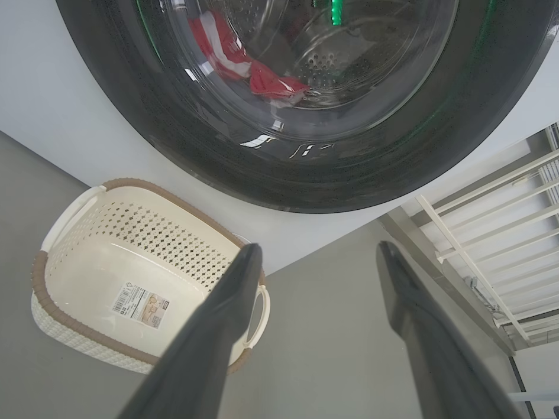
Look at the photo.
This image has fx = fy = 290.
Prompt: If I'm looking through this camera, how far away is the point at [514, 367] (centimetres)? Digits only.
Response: 214.6

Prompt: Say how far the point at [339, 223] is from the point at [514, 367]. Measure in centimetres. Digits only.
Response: 281.4

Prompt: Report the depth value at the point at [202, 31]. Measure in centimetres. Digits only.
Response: 37.4

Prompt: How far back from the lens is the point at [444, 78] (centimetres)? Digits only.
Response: 29.0

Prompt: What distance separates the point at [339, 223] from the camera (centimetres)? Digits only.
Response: 49.9

